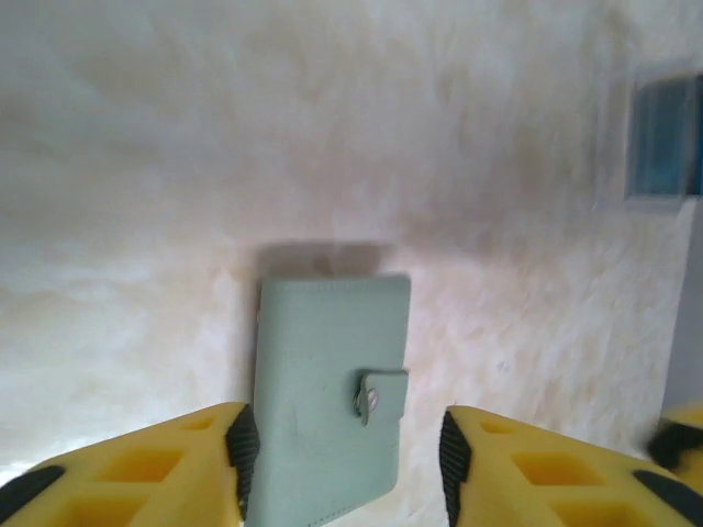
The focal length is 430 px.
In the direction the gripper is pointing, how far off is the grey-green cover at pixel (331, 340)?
7.3 cm or so.
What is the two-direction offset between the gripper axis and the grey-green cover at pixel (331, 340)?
Shift 0.7 cm left and 3.0 cm down.
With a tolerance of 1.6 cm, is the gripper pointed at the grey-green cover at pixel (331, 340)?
No.
